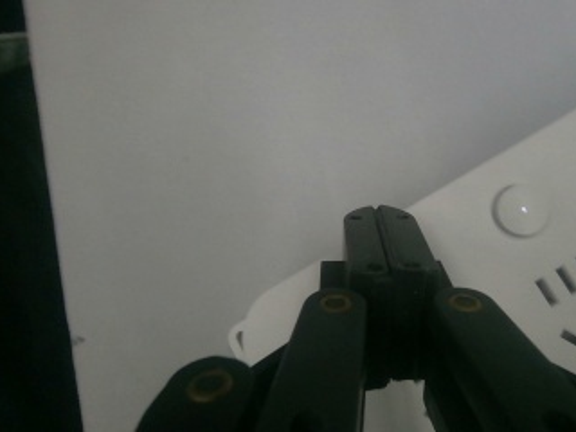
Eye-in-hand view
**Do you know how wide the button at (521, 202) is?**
Approximately 1.5cm.

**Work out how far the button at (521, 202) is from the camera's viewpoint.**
Approximately 10.9cm.

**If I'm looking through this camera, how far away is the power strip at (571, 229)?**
Approximately 10.8cm.

